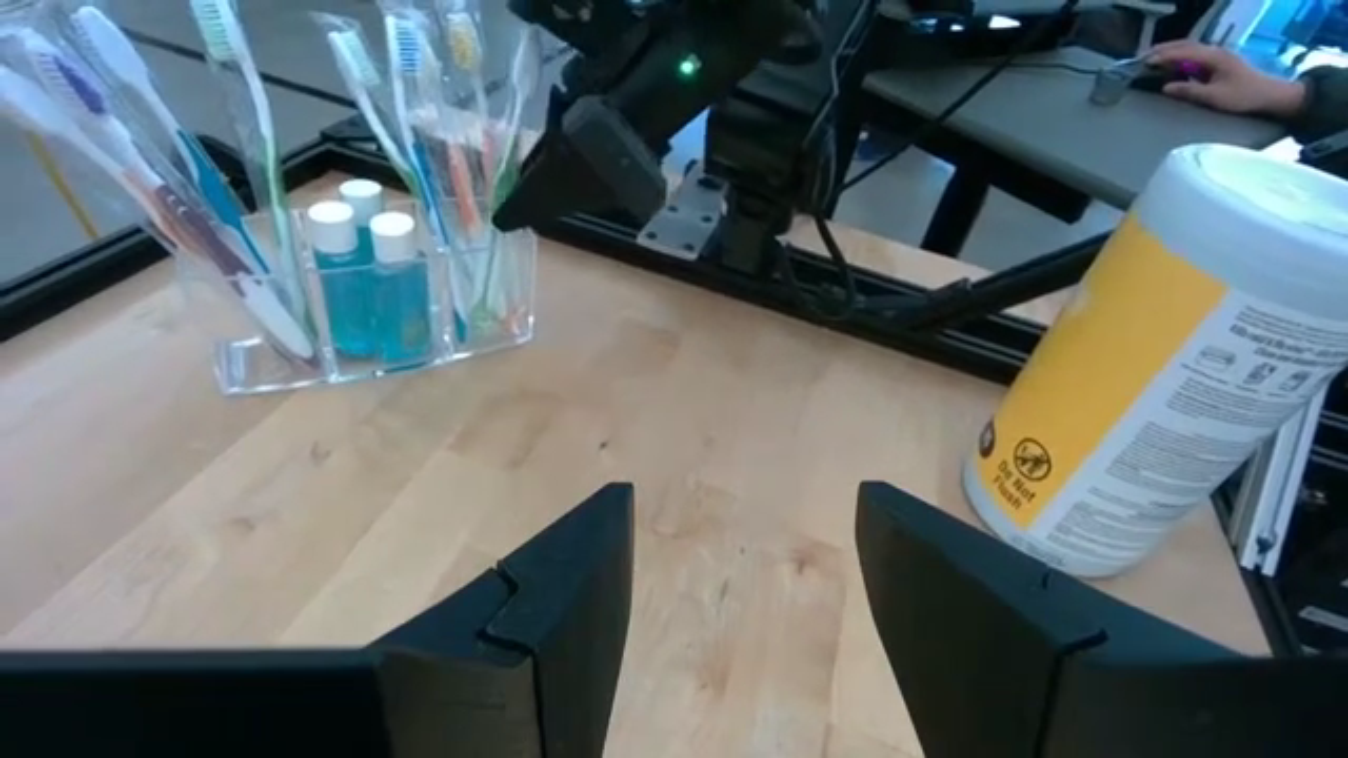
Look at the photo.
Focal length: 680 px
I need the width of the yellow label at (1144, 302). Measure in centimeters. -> 5.7 centimetres
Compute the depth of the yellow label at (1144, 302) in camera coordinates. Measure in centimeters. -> 29.9 centimetres
